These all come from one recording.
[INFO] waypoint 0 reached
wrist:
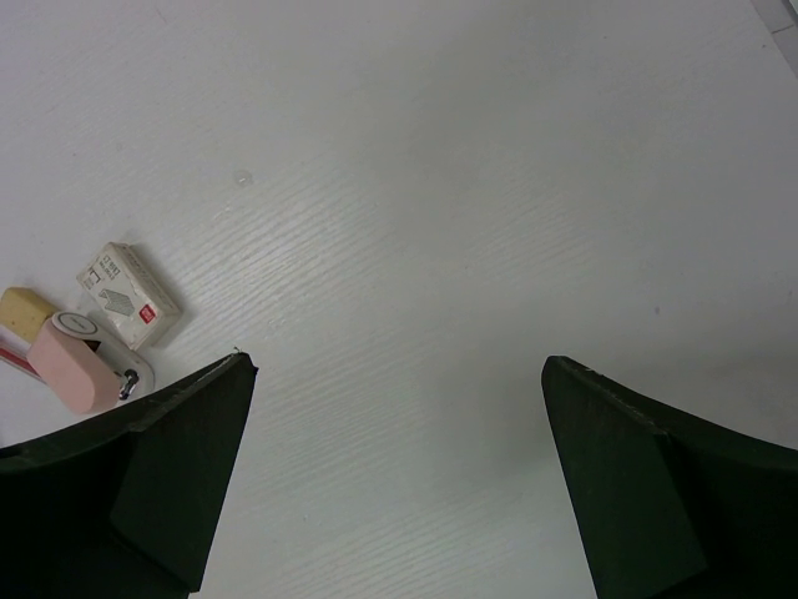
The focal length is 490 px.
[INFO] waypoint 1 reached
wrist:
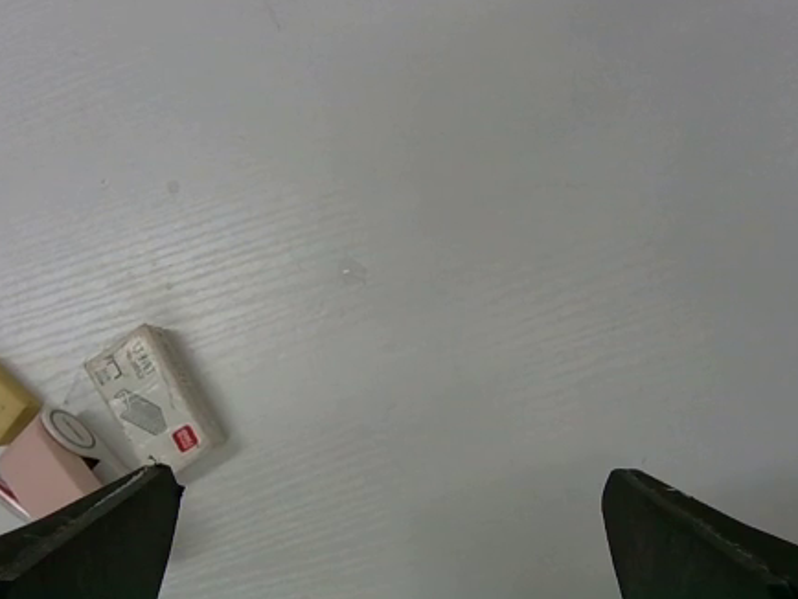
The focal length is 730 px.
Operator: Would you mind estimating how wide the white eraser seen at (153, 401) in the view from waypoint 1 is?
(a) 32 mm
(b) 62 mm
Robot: a
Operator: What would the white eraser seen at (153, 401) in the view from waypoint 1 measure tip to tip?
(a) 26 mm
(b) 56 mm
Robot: b
